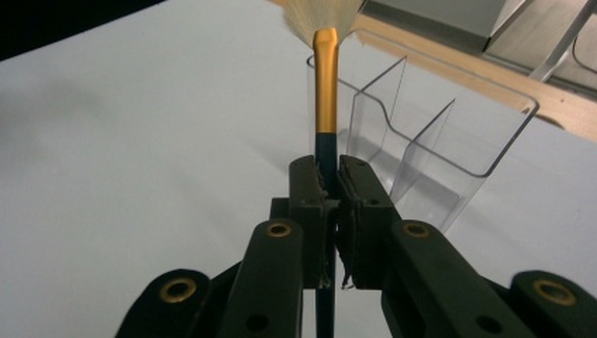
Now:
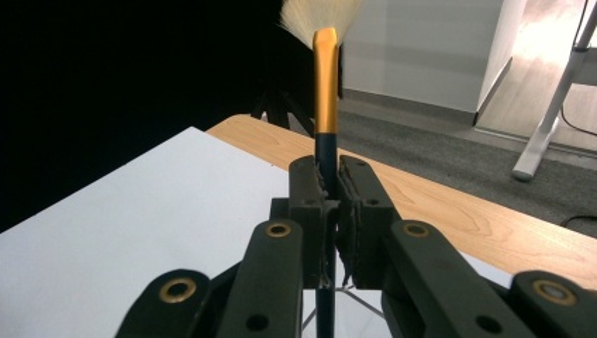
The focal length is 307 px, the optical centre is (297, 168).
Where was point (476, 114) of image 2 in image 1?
[489, 39]
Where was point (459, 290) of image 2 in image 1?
on the gripper
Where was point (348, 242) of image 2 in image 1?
on the gripper
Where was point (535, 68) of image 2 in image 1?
[562, 0]
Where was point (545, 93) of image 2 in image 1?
[564, 27]
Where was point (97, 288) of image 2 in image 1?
[152, 79]
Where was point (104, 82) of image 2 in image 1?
out of view
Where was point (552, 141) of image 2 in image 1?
[554, 74]
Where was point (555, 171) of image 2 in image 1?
hidden
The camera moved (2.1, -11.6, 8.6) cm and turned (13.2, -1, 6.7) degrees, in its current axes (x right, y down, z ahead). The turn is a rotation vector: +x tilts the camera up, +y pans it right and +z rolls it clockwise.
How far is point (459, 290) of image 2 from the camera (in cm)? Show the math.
Match in image 1: it moves with the camera, so can't triangulate
Depth ~ 5.2 cm
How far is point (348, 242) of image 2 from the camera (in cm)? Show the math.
Match in image 1: it moves with the camera, so can't triangulate
Depth ~ 8.1 cm
